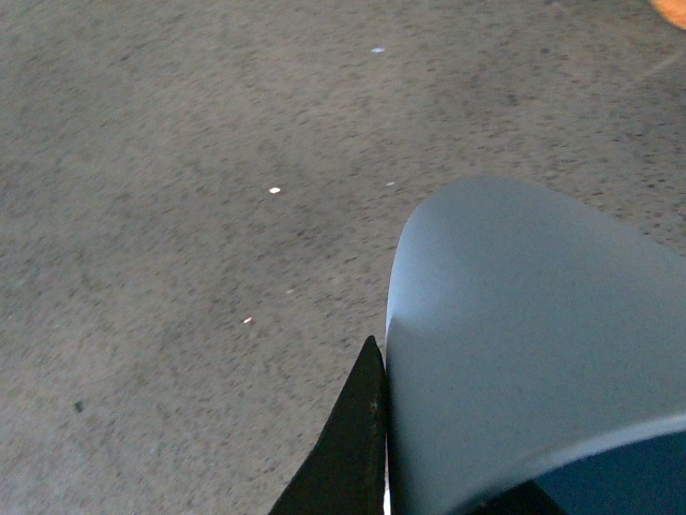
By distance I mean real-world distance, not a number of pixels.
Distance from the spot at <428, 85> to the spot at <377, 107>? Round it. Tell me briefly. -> Best guess: 0.03 m.
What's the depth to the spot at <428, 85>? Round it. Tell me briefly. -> The spot at <428, 85> sits about 0.24 m away.
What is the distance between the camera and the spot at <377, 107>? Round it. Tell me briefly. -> I'd say 0.25 m.
